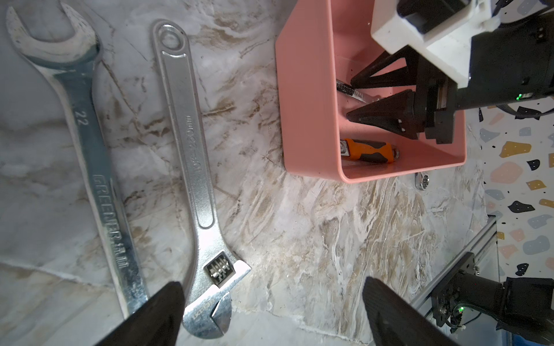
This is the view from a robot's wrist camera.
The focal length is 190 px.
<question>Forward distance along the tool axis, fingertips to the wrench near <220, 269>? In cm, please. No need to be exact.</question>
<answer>Roughly 5 cm ahead of the tips.</answer>
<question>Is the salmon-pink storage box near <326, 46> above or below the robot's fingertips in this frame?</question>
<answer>In the frame, the salmon-pink storage box near <326, 46> is above the robot's fingertips.</answer>
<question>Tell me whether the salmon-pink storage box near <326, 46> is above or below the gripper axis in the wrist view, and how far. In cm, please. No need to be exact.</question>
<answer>It's 10 cm up.</answer>
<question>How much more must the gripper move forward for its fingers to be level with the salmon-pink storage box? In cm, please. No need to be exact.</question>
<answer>9 cm from the fingertips.</answer>
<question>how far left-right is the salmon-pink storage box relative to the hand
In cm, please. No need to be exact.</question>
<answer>4 cm right, roughly.</answer>
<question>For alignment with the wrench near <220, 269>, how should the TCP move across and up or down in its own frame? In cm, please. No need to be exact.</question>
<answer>Shift 5 cm left and 5 cm down.</answer>
